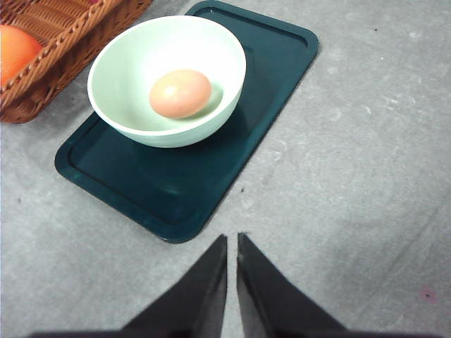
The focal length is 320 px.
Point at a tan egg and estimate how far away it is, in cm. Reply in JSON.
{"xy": [180, 92], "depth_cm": 28.6}
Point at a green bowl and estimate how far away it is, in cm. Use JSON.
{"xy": [134, 120], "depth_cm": 29.5}
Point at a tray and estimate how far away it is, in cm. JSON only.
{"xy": [211, 175], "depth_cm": 28.5}
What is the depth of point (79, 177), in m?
0.29
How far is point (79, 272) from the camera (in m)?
0.26
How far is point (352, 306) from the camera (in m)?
0.23
